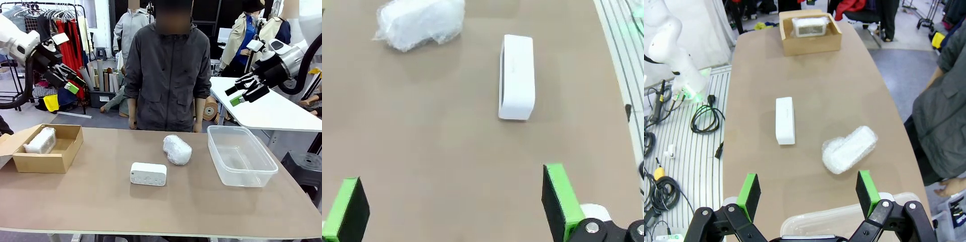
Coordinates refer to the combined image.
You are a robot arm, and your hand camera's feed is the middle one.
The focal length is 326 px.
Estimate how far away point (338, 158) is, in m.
0.496
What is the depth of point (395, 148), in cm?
50.6
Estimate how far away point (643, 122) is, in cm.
66.6
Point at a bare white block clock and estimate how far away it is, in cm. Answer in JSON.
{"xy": [516, 77], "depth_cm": 48.8}
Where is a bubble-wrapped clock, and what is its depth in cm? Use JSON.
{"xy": [420, 15], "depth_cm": 54.8}
